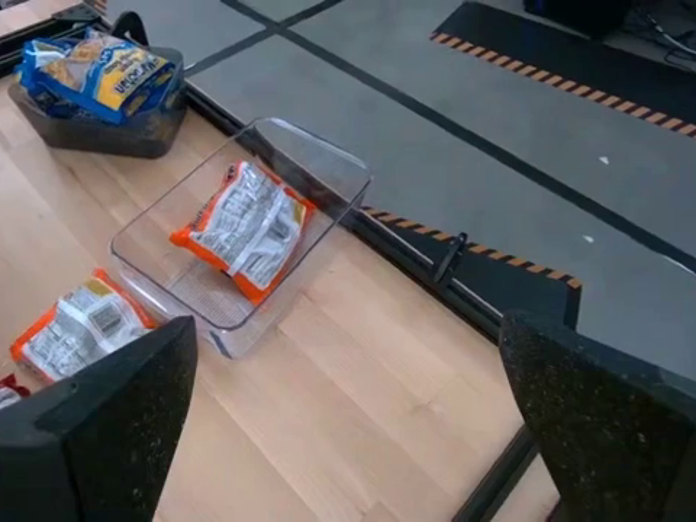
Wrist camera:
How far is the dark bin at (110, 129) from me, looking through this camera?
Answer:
roughly 57.1 centimeters
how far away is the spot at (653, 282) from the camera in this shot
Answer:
roughly 163.7 centimeters
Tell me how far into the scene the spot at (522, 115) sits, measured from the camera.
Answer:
roughly 210.3 centimeters
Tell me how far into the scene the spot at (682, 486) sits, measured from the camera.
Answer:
roughly 6.5 centimeters
